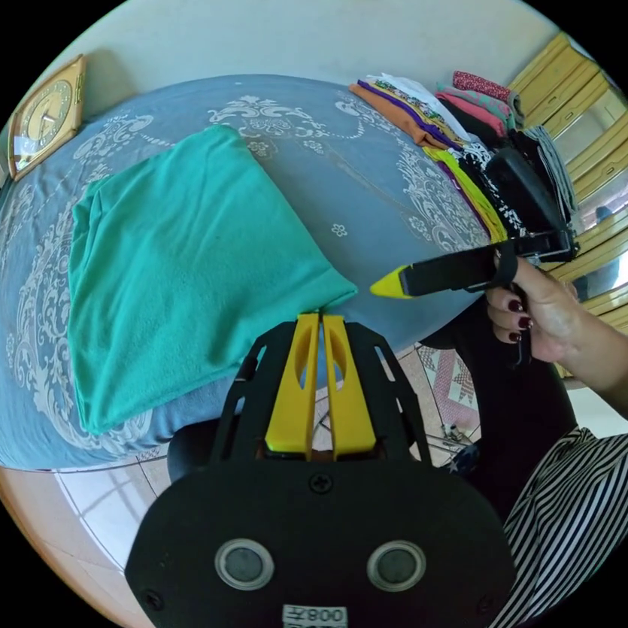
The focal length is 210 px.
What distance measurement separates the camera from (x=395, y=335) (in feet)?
0.92

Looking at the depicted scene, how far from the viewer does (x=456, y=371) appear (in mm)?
918

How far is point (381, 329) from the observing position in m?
0.27

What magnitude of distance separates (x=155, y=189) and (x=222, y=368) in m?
0.27

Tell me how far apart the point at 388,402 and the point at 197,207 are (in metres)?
0.27

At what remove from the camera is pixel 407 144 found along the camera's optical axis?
501mm

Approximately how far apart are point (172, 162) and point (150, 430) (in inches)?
14.20

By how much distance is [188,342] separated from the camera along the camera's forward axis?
15.9 cm

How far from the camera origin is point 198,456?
16.8 cm

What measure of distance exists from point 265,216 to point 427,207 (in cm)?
37.5

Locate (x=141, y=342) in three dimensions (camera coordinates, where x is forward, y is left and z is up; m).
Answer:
(0.148, 0.151, -0.023)

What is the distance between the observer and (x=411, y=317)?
0.964 feet

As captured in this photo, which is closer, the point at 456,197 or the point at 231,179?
the point at 231,179

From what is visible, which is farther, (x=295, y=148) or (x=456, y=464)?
(x=295, y=148)

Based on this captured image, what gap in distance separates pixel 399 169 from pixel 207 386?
22.74 inches

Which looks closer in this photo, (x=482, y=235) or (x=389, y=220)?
(x=389, y=220)

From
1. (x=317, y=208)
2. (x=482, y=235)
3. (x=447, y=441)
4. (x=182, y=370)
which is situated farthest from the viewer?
(x=447, y=441)

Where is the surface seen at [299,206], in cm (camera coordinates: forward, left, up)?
(29.3, 2.2, 16.1)

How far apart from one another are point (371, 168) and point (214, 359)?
1.536ft

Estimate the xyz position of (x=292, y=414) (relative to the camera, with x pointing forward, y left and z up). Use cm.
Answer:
(6.9, 0.8, -3.5)

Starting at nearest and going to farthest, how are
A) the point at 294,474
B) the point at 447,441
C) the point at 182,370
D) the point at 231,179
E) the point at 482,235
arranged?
the point at 294,474
the point at 182,370
the point at 231,179
the point at 482,235
the point at 447,441

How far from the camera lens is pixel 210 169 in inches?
9.27

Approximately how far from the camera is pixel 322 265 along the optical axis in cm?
21.4
